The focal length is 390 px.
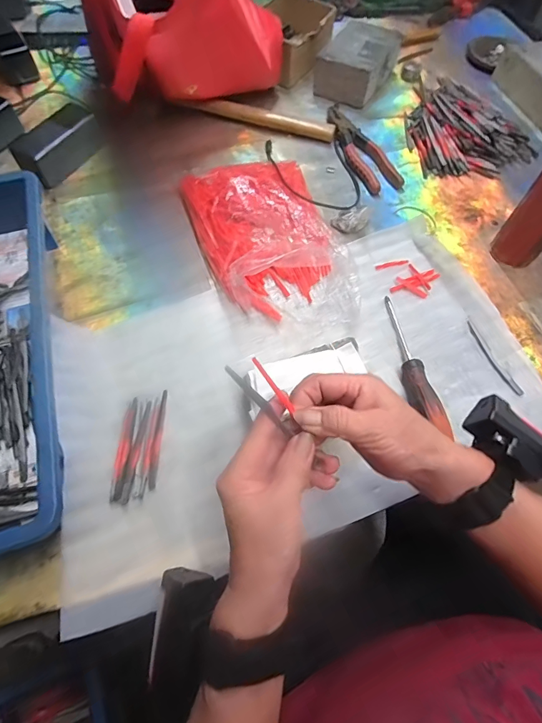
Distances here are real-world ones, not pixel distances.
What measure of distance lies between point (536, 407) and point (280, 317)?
30.0cm

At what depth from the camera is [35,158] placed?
0.536 meters

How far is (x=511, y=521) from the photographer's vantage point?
27.4 centimetres

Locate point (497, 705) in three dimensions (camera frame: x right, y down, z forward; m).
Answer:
(0.122, 0.185, 0.210)

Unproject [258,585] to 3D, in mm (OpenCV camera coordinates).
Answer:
(-8, 137, 238)

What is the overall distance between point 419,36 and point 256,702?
42.90 inches

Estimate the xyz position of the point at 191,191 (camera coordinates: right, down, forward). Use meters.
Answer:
(-0.111, -0.236, 0.542)

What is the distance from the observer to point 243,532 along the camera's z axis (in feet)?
0.822

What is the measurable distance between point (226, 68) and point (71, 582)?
66.8 centimetres

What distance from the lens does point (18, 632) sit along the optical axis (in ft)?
1.098

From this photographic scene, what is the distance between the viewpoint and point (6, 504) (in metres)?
0.368

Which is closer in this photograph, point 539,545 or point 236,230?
point 539,545

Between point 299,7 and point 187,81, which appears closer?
point 187,81

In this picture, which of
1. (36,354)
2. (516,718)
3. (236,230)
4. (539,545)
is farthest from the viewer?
(236,230)

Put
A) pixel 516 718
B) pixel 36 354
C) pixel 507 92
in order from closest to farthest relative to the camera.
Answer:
pixel 516 718
pixel 36 354
pixel 507 92

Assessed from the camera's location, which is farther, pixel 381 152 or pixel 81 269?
pixel 381 152

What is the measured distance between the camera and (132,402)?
420mm

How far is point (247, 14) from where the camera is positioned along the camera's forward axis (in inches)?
23.94

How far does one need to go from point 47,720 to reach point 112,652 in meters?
0.095

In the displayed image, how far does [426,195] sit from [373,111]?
0.222 meters

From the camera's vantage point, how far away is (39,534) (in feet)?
0.986

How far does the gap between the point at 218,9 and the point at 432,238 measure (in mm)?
394

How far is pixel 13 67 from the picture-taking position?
0.648m
